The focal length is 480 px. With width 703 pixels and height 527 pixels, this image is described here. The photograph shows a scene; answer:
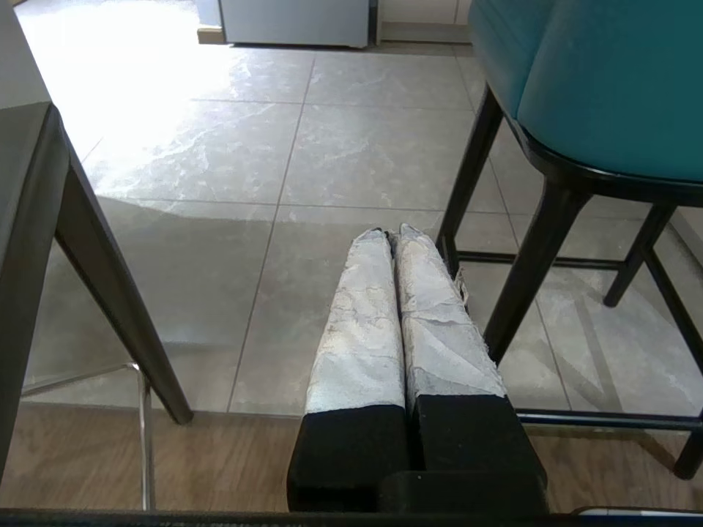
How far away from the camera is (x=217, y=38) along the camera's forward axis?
2.018m

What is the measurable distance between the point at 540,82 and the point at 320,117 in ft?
4.140

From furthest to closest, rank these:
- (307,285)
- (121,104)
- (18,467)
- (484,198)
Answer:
(121,104) → (484,198) → (307,285) → (18,467)

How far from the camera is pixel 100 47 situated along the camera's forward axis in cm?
196.5

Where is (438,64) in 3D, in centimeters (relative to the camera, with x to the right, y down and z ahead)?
(34.7, -80.1, 190.8)

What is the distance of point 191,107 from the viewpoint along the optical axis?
5.238 ft

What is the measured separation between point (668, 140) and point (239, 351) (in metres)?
0.745

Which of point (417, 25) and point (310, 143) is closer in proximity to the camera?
point (310, 143)

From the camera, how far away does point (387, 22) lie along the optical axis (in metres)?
2.028

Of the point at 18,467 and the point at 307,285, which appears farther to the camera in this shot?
the point at 307,285

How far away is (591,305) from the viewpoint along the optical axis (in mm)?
993

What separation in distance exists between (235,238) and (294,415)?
1.583 ft

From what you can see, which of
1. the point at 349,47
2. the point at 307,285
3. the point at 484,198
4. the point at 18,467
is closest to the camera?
the point at 18,467

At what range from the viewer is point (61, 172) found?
35.4 cm

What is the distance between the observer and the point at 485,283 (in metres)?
1.034

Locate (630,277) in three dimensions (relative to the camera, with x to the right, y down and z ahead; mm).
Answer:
(537, 26, 909)

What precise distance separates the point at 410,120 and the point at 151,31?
1359 millimetres

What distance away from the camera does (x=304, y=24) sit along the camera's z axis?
1946 millimetres

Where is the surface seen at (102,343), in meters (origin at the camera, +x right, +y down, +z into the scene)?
(-0.476, 0.153, 0.893)

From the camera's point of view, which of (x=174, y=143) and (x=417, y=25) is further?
(x=417, y=25)

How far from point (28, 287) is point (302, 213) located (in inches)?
36.97

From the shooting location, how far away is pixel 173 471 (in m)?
0.726

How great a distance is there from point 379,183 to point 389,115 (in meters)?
0.398
